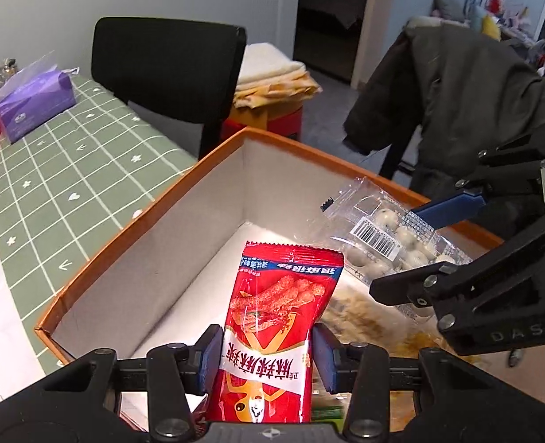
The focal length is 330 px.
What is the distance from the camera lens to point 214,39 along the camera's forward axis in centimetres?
45.9

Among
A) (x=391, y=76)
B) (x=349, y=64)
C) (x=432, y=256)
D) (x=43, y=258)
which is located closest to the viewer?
(x=432, y=256)

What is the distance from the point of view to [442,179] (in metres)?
0.496

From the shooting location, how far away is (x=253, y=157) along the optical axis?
276 mm

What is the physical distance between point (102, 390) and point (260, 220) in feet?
0.886

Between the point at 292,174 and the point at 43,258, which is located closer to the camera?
the point at 292,174

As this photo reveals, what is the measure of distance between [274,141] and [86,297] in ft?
0.575

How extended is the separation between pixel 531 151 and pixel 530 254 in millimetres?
74

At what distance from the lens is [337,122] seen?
188.5 cm

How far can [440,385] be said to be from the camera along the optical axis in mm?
67

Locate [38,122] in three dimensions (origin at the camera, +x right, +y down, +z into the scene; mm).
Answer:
(-419, -190, 470)

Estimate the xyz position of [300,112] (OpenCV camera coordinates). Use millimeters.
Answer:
(86, -336, 977)

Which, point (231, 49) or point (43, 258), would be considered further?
point (231, 49)

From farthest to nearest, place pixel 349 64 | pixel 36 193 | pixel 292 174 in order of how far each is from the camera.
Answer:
pixel 349 64 → pixel 36 193 → pixel 292 174

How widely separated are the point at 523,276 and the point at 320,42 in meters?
3.158

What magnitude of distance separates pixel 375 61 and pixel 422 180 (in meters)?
1.868

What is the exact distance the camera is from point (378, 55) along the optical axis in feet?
6.504

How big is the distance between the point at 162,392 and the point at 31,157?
51.5cm

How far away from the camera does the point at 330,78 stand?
92.01 inches

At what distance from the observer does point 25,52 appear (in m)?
0.567

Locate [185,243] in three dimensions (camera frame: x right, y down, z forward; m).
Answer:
(-0.067, 0.016, 0.252)

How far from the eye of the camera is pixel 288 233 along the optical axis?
1.056 feet

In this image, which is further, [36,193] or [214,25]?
[214,25]
